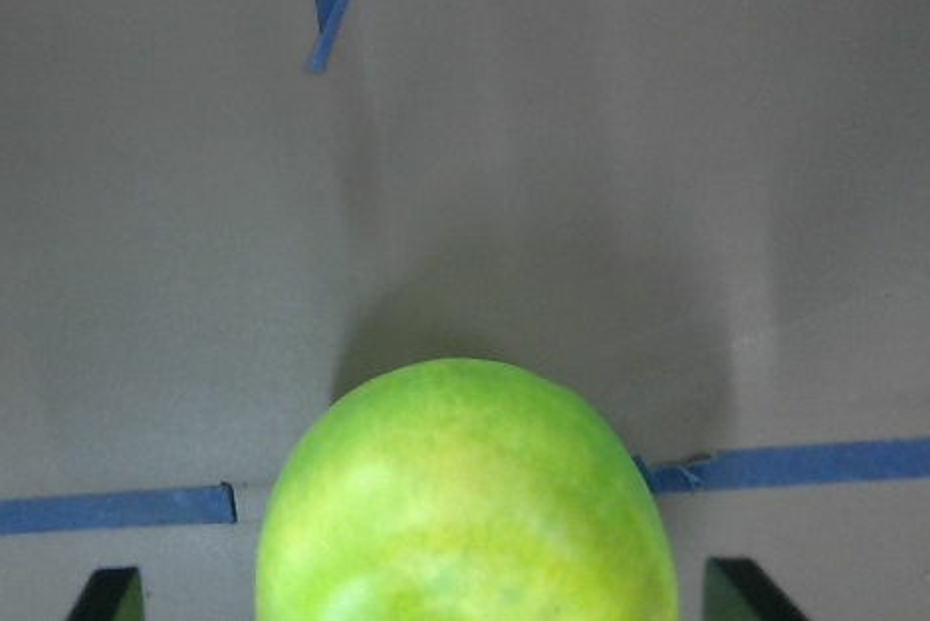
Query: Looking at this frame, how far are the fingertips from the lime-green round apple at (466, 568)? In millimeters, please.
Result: 15
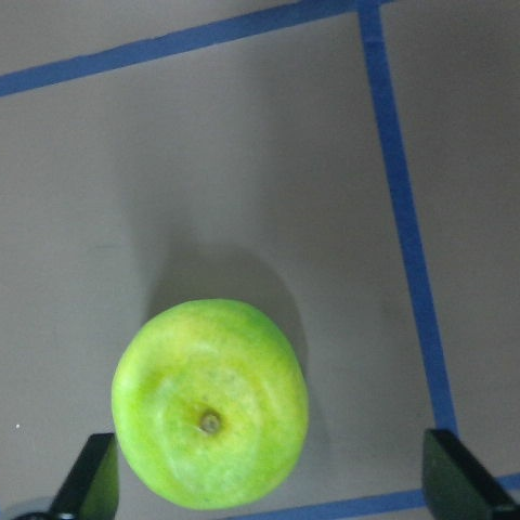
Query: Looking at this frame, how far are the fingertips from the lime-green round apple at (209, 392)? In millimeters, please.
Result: 34
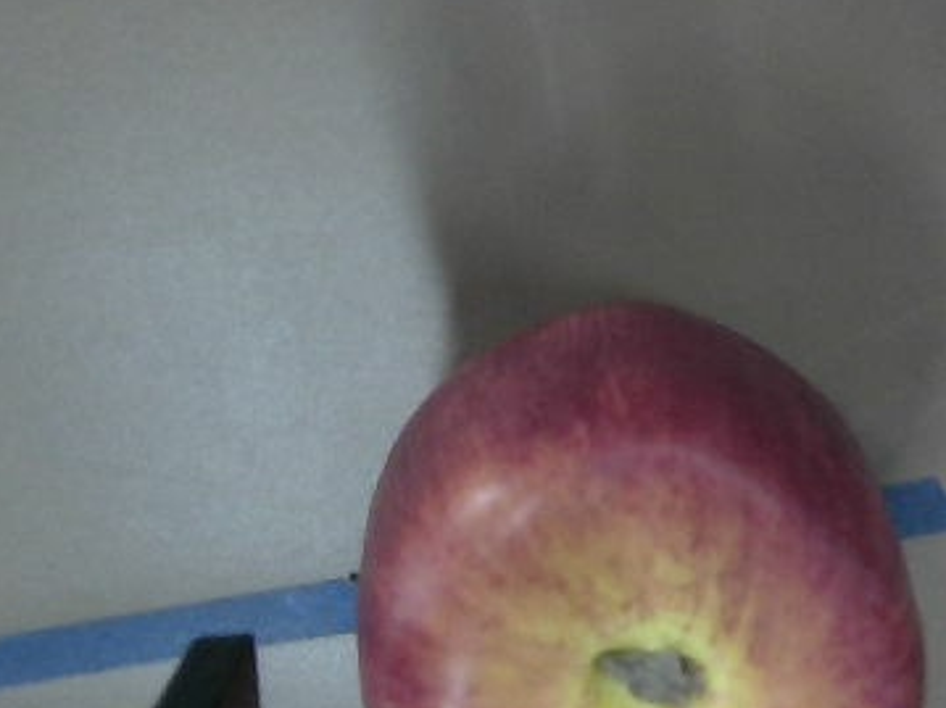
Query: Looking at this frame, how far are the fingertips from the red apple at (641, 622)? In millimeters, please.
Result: 24
